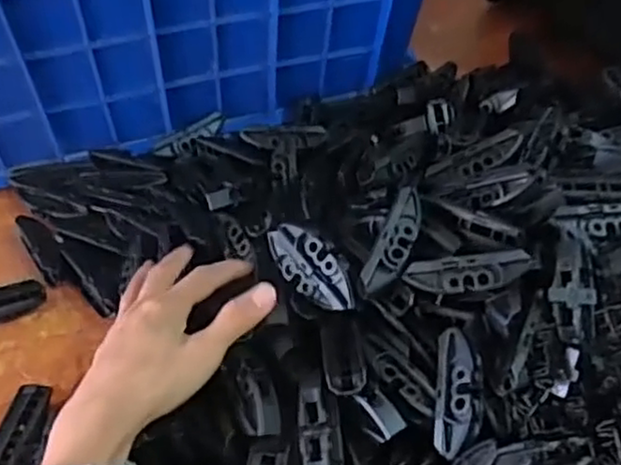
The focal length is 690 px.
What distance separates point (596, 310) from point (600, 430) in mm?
69

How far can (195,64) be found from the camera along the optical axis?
567 millimetres

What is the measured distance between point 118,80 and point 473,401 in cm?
37.1

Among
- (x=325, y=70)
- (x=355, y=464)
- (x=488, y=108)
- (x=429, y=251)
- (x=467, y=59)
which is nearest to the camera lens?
(x=355, y=464)

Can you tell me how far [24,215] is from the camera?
54.8 cm

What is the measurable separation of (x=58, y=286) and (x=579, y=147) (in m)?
0.394

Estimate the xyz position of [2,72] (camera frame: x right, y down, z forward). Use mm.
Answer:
(-229, -119, 518)

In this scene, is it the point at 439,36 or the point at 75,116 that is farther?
the point at 439,36

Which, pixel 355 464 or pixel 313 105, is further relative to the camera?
pixel 313 105

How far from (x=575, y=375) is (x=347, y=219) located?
189 mm

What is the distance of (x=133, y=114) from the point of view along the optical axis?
1.938ft

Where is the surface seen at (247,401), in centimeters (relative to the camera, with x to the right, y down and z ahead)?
(-3.4, 9.2, 37.0)

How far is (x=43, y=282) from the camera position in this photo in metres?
0.513

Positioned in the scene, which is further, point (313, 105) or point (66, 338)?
point (313, 105)

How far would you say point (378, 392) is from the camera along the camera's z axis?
374 mm

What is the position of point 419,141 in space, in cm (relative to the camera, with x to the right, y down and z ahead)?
(8.0, -6.7, 50.9)

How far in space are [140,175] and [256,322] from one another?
233mm

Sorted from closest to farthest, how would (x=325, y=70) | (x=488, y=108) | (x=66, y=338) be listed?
(x=66, y=338), (x=488, y=108), (x=325, y=70)

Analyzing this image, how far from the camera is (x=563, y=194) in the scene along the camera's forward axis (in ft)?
1.421

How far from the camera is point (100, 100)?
568mm

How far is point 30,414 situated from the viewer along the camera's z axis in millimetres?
428

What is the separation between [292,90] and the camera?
24.85 inches

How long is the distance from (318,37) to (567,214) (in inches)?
10.61
